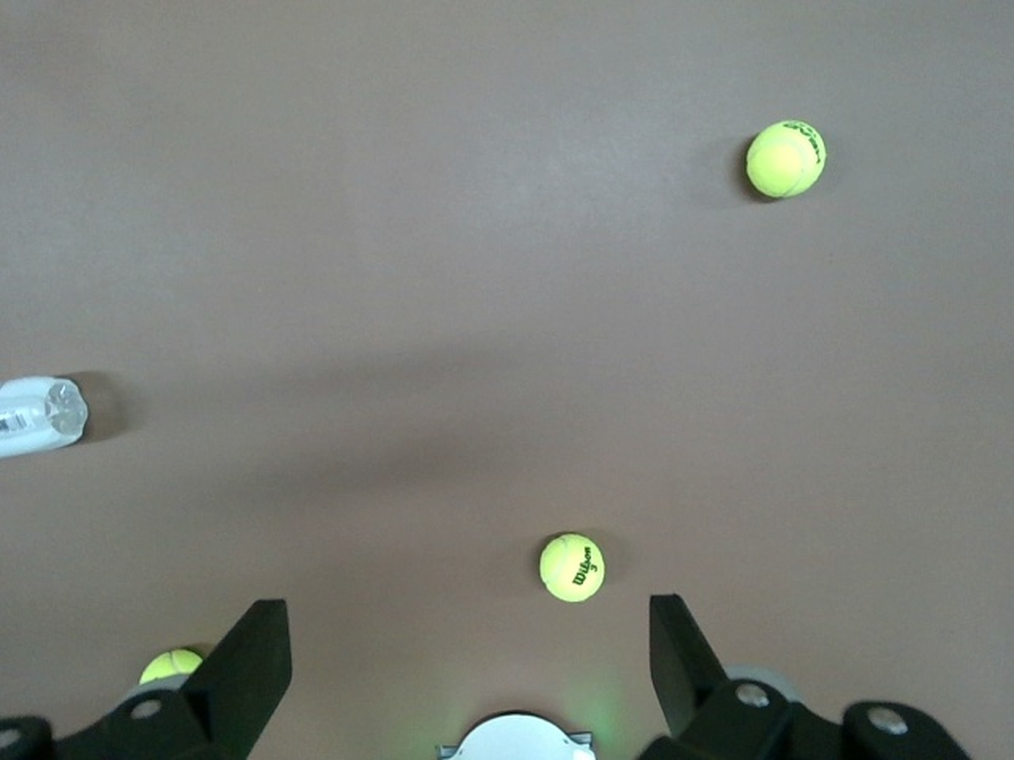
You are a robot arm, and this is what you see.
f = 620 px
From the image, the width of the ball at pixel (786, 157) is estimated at 2.6 in.
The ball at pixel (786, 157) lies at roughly 21.3 in from the camera.
